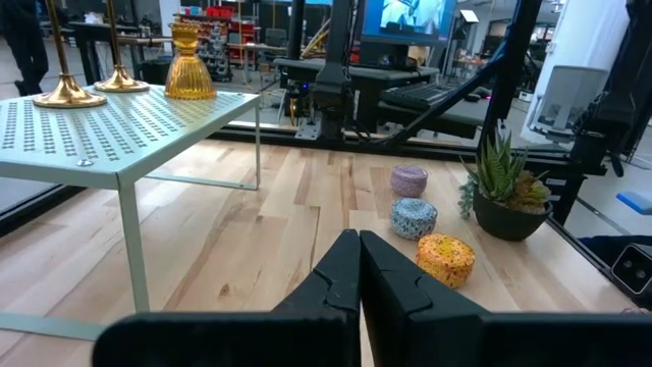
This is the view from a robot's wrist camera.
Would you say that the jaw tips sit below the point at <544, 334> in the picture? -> No
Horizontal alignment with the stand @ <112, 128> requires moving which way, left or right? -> Left
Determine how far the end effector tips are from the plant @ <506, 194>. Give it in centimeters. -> 40.7 cm
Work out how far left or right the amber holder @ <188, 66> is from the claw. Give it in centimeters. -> Left: 20.0 cm
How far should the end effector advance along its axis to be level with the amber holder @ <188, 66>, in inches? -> 14.7 in
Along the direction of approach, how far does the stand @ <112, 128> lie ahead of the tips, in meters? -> 0.200 m
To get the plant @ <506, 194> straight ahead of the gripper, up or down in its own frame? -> Down
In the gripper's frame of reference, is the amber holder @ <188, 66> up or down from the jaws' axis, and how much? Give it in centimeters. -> Up: 5.5 cm
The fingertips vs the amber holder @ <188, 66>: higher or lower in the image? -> Lower
